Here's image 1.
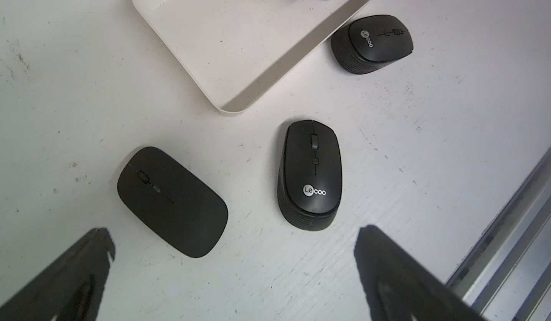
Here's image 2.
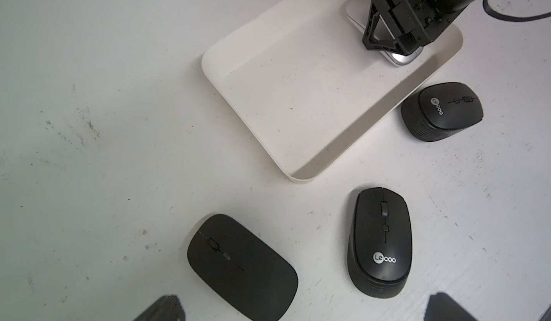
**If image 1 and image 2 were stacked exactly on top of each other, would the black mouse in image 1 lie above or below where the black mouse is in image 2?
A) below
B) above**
B) above

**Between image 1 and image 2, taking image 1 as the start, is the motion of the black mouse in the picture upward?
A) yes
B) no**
B) no

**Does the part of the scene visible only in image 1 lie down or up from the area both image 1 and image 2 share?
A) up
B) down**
B) down

